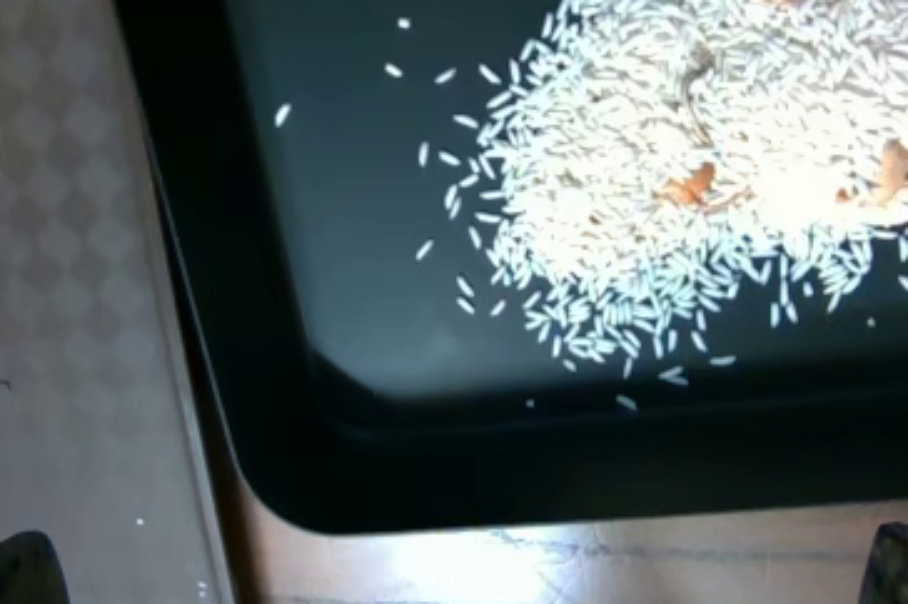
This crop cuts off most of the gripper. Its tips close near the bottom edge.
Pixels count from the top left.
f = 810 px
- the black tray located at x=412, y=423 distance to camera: 24.6 cm
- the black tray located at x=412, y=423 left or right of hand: left
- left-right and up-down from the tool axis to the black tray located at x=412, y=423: 1.1 cm to the left and 6.4 cm down
